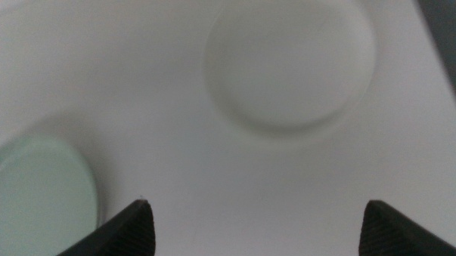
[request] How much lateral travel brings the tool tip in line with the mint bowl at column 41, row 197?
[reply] Left by 25.6 cm
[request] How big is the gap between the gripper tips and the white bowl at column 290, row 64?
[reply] About 29.9 cm
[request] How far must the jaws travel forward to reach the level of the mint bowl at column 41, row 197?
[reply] About 27.9 cm
